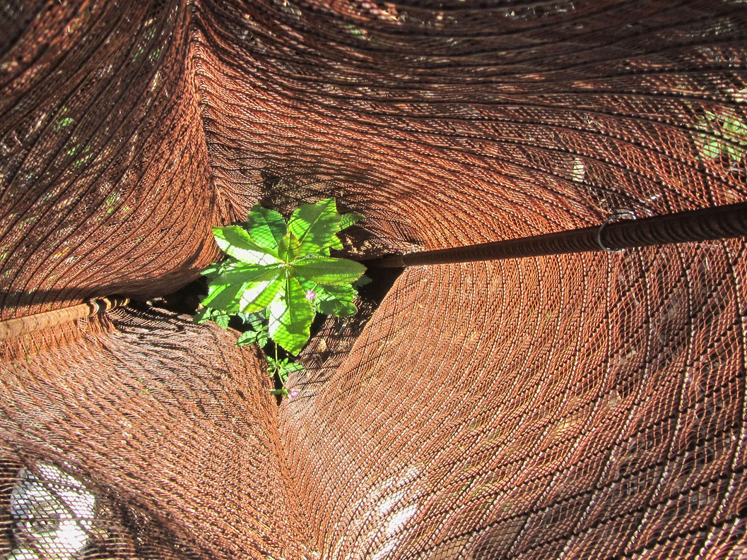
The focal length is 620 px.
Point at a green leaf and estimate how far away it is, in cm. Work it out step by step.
Pixel: (290, 317)
Edges: (290, 277), (290, 353)
Size in pixels = 353 − 277 = 76 px
Physical size ≈ 15.1 cm
Distance = focal length × physical size / size in pixels = 620 × 15.1 / 76 = 123.2 cm
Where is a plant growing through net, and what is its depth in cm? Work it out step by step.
Pixel: (281, 280)
Edges: (241, 344), (333, 198)
Size in pixels = √((333 − 241)² + (344 − 198)²) = 173 px
Physical size ≈ 33.9 cm
Distance = focal length × physical size / size in pixels = 620 × 33.9 / 173 = 121.5 cm
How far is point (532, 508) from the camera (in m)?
0.884
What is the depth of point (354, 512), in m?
1.064
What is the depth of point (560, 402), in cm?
92.7
